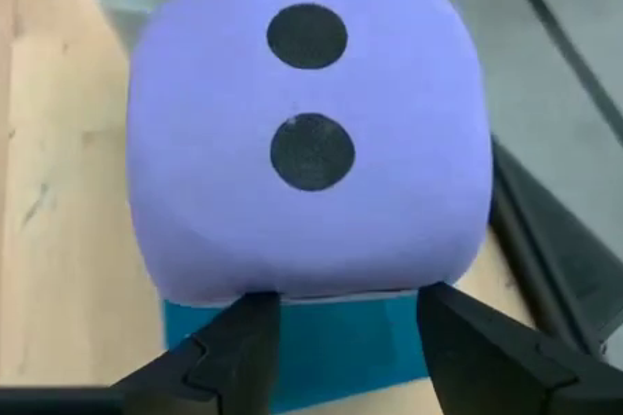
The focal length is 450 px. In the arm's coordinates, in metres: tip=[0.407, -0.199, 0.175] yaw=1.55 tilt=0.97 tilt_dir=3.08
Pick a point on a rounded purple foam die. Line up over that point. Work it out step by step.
Rounded purple foam die: at (308, 139)
Where the gripper would land: (345, 295)
Offset right in the picture ≈ -0.011 m
Offset up in the picture ≈ 0.022 m
Picture right, in the arm's axes = (cos(yaw), sin(yaw)) = (cos(1.55), sin(1.55)) = (0.021, 1.000)
Picture up, in the arm's axes = (-sin(yaw), cos(yaw)) = (-1.000, 0.021)
Move = offset right × picture right + offset up × picture up = -0.011 × (0.021, 1.000) + 0.022 × (-1.000, 0.021) = (-0.022, -0.011) m
New position = tip + move = (0.407, -0.199) + (-0.022, -0.011) = (0.385, -0.210) m
Distance to move = √((-0.022)² + (-0.011)²) = 0.025 m
Lined up before moving (within 0.02 m)? 0.025 ≥ 0.02, so no
